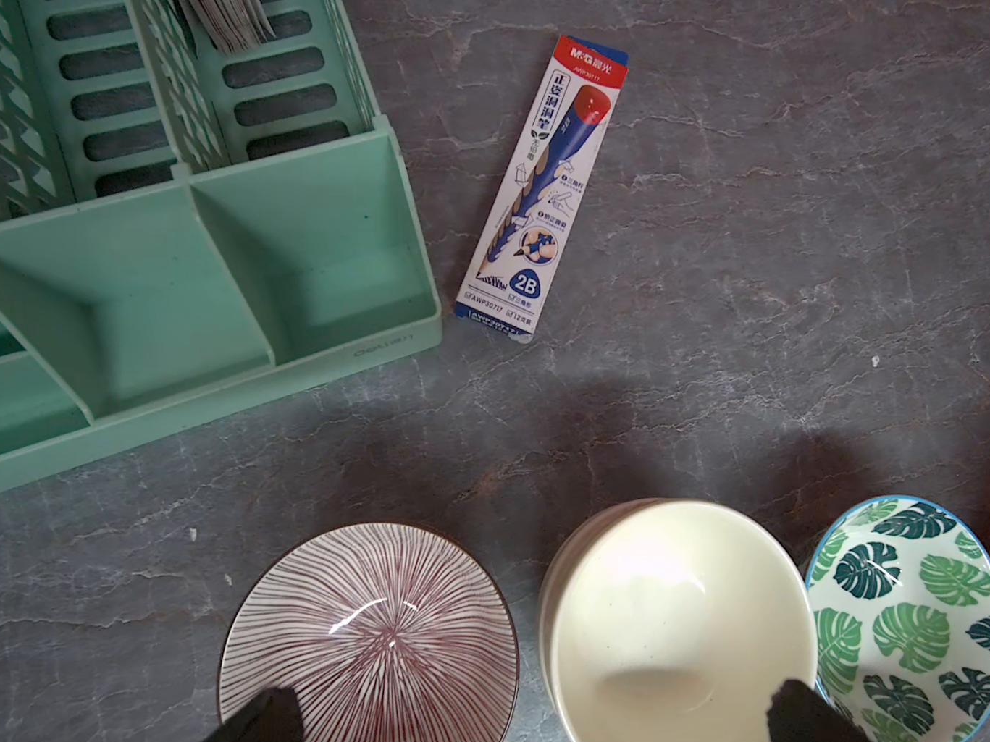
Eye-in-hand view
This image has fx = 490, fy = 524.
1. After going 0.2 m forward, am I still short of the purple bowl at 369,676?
No
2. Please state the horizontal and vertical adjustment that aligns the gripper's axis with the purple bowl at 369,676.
0.077 m to the left, then 0.114 m down
